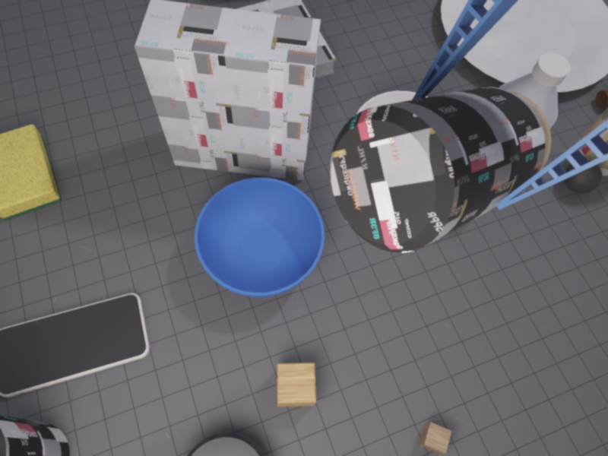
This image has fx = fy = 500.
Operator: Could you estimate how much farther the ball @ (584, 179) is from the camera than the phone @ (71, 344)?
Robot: approximately 8.7 cm
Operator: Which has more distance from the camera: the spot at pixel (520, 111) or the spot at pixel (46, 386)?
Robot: the spot at pixel (46, 386)
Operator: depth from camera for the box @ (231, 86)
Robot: approximately 48.3 cm
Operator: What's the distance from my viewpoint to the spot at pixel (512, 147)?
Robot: approximately 26.2 cm
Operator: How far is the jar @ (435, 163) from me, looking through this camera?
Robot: approximately 22.0 cm
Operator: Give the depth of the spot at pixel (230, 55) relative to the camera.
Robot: approximately 44.8 cm
